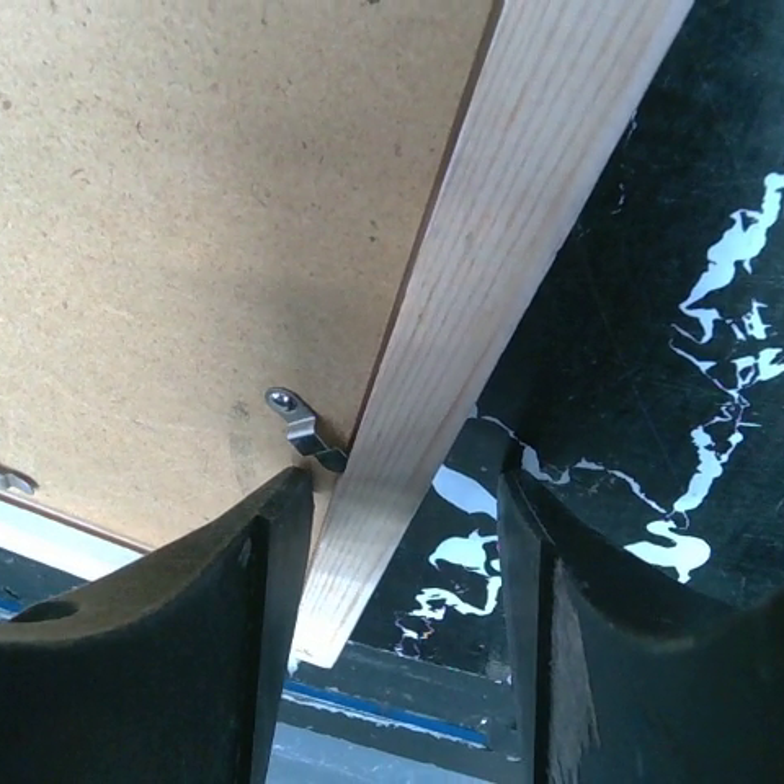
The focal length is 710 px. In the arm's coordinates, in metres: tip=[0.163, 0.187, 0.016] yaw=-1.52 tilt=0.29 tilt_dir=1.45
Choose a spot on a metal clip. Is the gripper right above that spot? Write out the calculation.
Metal clip: pixel (299, 417)
Going straight down, the gripper lands at: (399, 483)
Error right in the image: about -0.020 m
Error up in the image: about 0.015 m
Image right, in the arm's axes = (cos(yaw), sin(yaw)) = (cos(-1.52), sin(-1.52)) = (0.051, -0.999)
Image up, in the arm's axes = (-sin(yaw), cos(yaw)) = (0.999, 0.051)
Move = error right * image right + error up * image up = -0.020 * (0.051, -0.999) + 0.015 * (0.999, 0.051) = (0.014, 0.021) m
New position = tip + move = (0.163, 0.187) + (0.014, 0.021) = (0.177, 0.208) m
Length of the move = sqrt(0.014^2 + 0.021^2) = 0.025 m
Lined up (within 0.02 m)? 0.025 >= 0.02, so no
